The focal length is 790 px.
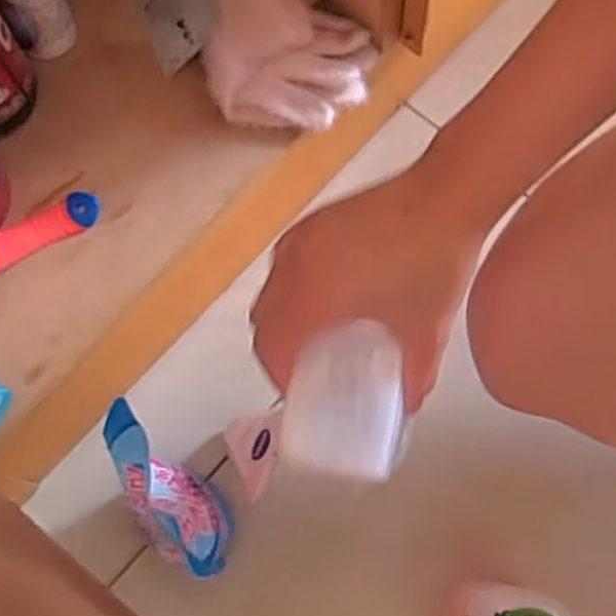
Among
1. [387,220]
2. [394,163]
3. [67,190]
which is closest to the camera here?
[387,220]

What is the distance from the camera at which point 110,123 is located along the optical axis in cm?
58.6

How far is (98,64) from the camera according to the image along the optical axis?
23.73 inches

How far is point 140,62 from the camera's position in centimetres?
60.5

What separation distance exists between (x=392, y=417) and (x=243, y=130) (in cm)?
27.1

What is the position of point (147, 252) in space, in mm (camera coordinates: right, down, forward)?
(-113, -38, 566)

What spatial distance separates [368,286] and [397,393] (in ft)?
0.202

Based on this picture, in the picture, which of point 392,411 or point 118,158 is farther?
point 118,158

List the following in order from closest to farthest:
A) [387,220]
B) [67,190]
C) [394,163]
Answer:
[387,220] < [67,190] < [394,163]

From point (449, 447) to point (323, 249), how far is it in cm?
29.6

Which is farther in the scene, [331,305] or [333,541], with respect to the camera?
[333,541]

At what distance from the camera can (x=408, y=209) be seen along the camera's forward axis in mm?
386

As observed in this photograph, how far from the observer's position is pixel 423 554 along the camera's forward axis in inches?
23.70

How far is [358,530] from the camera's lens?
60.0 cm

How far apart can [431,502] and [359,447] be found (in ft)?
0.773

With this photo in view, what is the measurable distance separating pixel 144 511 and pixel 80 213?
0.704 ft

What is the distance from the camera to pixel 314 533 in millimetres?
601

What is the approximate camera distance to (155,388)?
0.663 meters

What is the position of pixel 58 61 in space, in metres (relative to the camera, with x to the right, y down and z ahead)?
(-0.186, -0.182, 0.610)

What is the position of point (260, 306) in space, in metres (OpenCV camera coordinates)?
(-0.025, 0.000, 0.417)

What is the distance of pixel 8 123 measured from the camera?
0.573 meters

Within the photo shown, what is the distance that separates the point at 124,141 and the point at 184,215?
0.228 feet

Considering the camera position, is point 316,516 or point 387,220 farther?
point 316,516
